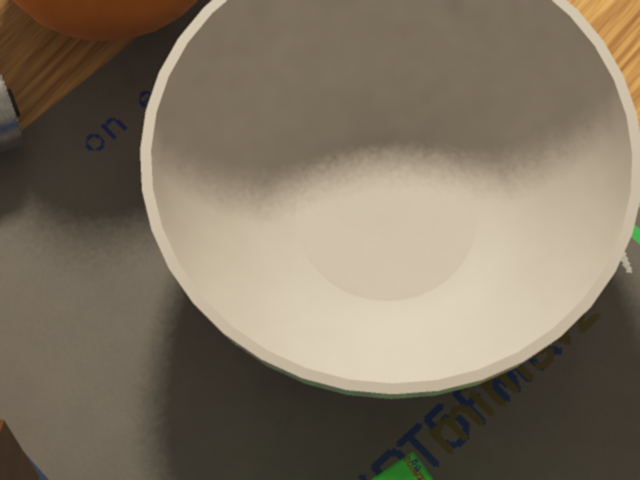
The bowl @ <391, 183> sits 55.7 centimetres from the camera.
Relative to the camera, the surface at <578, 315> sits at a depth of 49.1 centimetres.
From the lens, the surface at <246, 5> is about 53.5 centimetres away.
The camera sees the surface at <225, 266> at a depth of 53.2 centimetres.
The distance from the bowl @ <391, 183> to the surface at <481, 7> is 6.0 centimetres.
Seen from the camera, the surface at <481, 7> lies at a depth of 54.5 centimetres.
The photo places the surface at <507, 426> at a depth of 53.3 centimetres.
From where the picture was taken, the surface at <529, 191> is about 55.0 centimetres away.
